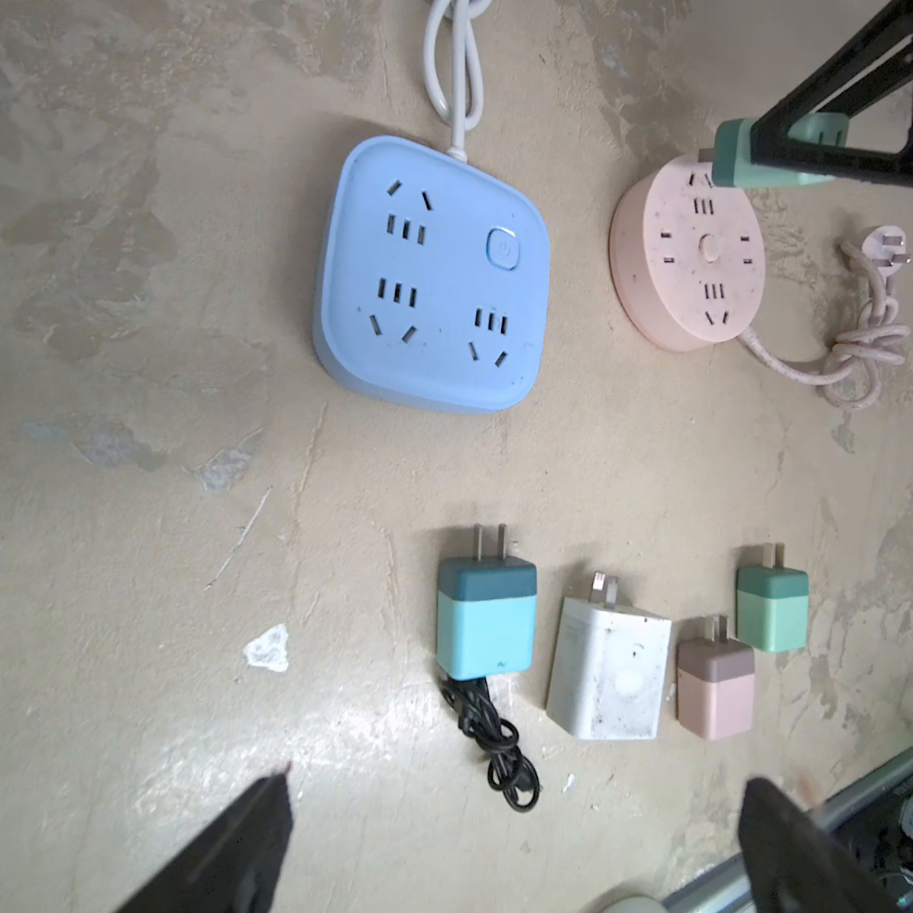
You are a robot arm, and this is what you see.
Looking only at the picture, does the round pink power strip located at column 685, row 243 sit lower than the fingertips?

nope

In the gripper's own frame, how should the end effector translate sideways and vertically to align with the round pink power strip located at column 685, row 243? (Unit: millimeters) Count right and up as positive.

(92, 53)

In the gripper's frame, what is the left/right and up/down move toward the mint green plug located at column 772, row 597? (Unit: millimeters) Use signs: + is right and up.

(158, -136)

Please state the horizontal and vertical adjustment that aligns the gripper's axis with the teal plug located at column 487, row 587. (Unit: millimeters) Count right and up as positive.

(-15, -65)

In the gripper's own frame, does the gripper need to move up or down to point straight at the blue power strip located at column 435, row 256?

up

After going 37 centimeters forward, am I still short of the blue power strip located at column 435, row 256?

nope

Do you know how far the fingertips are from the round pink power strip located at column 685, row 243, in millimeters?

263

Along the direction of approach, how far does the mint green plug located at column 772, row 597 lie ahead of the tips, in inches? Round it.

7

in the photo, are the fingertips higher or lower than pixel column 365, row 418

lower

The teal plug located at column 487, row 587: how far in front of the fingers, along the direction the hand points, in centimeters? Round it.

11

